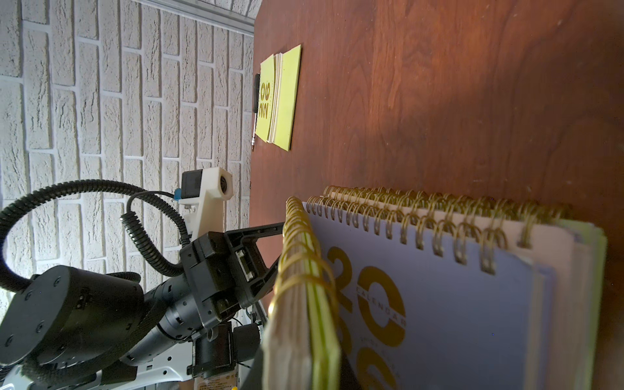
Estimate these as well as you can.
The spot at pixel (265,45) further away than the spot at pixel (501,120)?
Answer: yes
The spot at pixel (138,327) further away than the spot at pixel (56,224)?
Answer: no
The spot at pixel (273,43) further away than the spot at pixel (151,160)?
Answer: no
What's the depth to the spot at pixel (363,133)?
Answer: It's 0.198 m away.
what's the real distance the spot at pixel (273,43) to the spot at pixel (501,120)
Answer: Approximately 0.445 m.
